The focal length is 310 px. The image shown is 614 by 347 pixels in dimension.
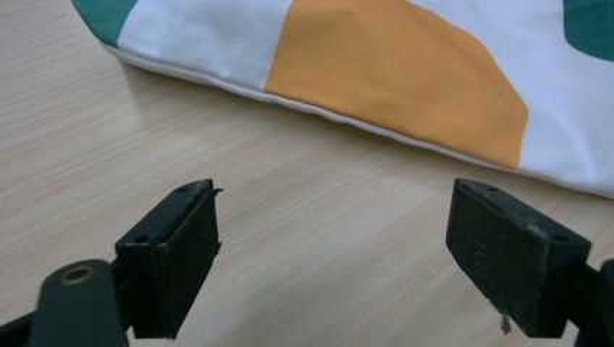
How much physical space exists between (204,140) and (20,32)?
239 millimetres

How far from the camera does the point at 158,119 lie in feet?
0.65

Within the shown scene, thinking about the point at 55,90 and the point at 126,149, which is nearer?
the point at 126,149

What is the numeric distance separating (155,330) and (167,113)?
0.526 ft

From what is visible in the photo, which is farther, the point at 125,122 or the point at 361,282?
the point at 125,122

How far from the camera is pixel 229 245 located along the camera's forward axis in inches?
5.80

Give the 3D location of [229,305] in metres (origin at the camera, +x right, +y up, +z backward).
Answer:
(-0.032, -0.056, -0.132)

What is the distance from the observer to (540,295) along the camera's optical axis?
6.6 cm

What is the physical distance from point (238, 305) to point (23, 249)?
0.11m

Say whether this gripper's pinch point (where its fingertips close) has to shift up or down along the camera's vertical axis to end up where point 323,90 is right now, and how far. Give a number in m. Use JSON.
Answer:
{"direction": "up", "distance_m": 0.054}

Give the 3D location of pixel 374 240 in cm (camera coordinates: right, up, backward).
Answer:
(3.1, -3.1, -14.0)

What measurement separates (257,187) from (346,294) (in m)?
0.07

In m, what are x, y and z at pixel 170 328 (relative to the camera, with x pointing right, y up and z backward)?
(-0.029, -0.034, -0.067)

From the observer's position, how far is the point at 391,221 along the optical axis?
14.5 cm

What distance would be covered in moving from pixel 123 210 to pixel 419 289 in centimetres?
14.6

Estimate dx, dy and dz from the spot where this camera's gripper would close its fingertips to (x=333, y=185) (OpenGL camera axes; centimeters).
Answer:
(0.4, 0.0, -4.7)

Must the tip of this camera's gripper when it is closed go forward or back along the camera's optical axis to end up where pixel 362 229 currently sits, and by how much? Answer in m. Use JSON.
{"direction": "forward", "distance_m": 0.031}

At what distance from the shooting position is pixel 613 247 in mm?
137

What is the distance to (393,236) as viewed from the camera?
14.1 centimetres

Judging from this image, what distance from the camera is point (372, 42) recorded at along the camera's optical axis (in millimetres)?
180

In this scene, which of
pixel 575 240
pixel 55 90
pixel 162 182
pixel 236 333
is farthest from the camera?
pixel 55 90

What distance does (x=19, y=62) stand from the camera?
0.25 meters

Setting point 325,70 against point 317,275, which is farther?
point 325,70

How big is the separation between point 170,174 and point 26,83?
0.16 m

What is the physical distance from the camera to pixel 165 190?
165 millimetres

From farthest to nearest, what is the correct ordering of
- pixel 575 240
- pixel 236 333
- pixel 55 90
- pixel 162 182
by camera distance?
1. pixel 55 90
2. pixel 162 182
3. pixel 236 333
4. pixel 575 240

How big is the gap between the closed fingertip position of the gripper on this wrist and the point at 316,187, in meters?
0.05
